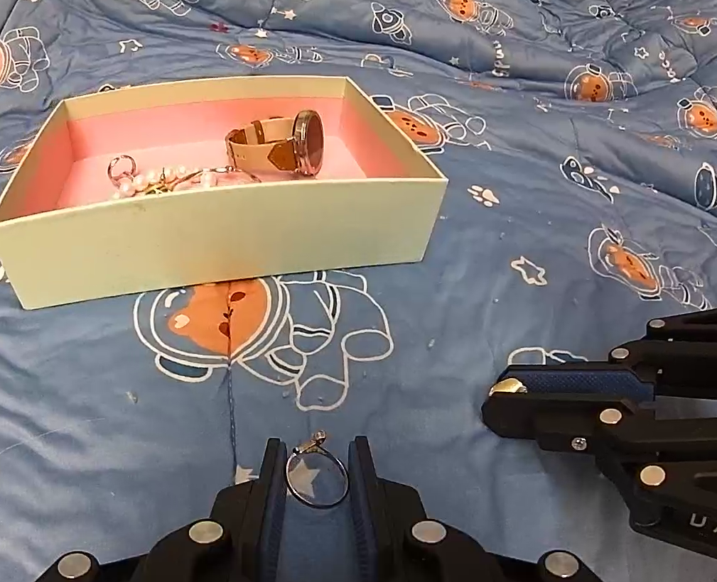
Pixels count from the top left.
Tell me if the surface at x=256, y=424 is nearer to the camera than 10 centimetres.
no
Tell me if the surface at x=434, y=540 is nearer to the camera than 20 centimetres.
yes
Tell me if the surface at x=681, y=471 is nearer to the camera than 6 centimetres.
no
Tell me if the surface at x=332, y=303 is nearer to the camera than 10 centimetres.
no
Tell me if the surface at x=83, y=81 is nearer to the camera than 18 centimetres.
no
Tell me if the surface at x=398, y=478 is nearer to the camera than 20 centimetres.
yes
